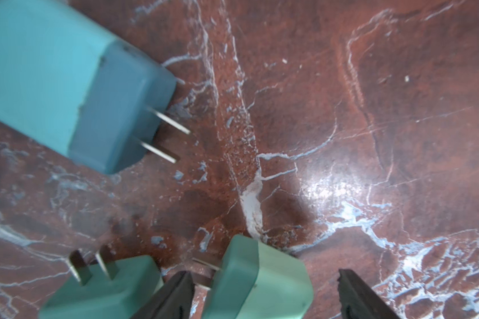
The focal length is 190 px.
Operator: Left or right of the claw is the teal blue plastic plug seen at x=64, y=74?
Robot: I'd say left.
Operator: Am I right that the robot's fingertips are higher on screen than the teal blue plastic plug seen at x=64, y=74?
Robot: No.
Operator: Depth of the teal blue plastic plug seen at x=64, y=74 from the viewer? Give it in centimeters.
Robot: 5.7 cm.
